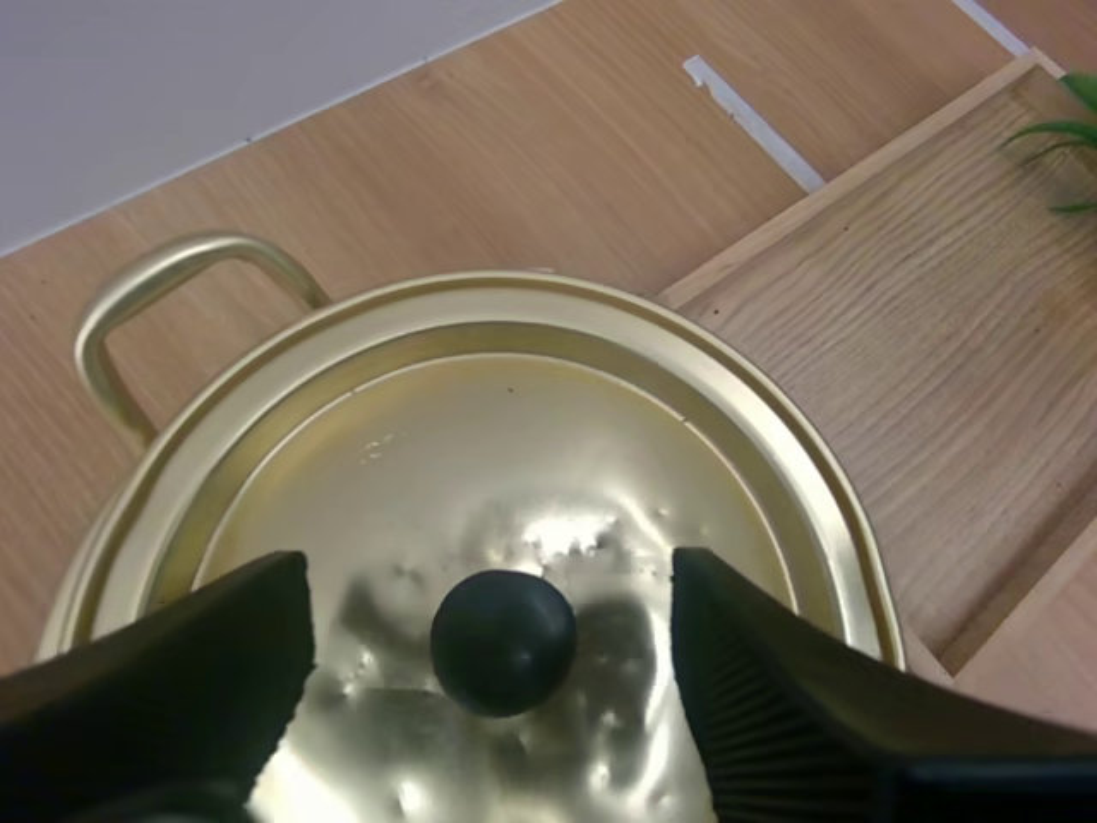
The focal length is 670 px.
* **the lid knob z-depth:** 0.113 m
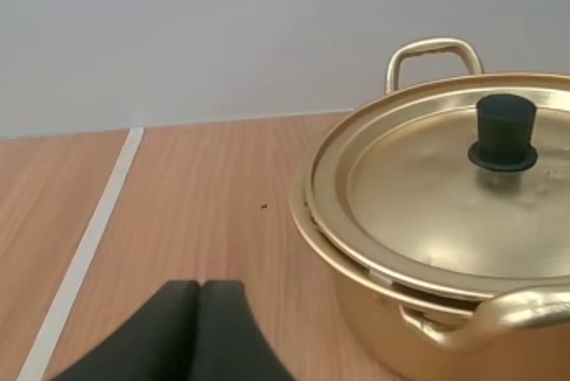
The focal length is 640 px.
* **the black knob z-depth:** 0.254 m
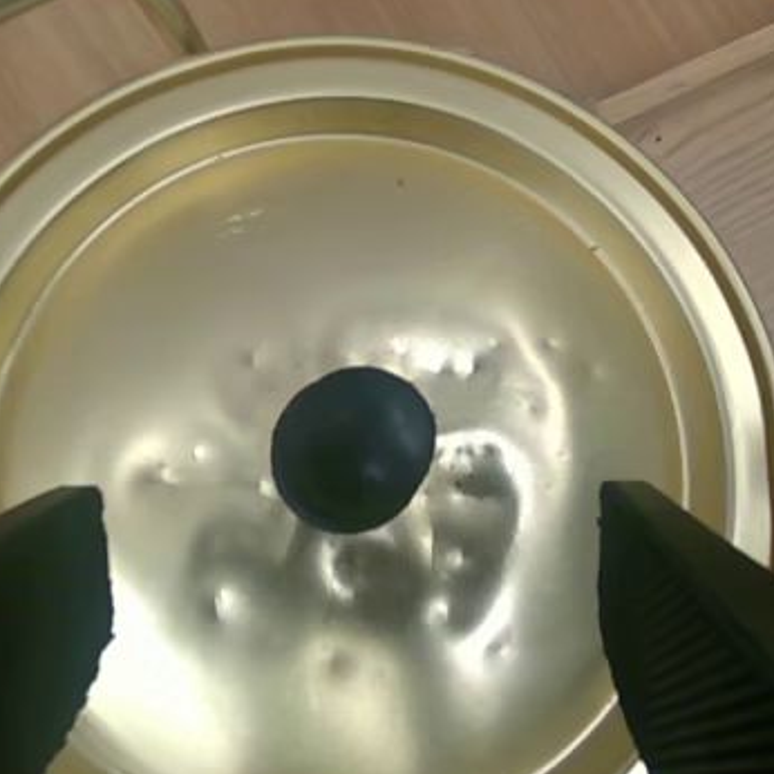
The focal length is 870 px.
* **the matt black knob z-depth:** 0.135 m
